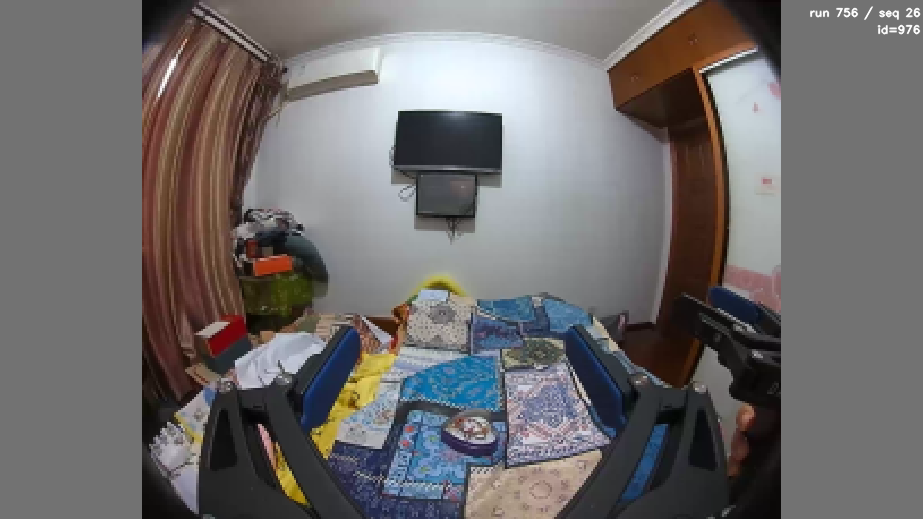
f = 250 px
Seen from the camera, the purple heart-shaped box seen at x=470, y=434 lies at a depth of 34 cm.
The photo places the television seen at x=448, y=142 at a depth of 154 cm.
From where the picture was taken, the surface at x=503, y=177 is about 167 cm away.
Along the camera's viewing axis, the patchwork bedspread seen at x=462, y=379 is 53 cm out.
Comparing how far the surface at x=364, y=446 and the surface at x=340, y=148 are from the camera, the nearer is the surface at x=364, y=446.
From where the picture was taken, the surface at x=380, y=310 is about 178 cm away.
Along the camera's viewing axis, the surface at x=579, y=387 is 44 cm out.
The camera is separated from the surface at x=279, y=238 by 129 cm.
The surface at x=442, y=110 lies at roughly 151 cm from the camera.
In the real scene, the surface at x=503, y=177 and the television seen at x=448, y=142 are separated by 46 cm, point to point.
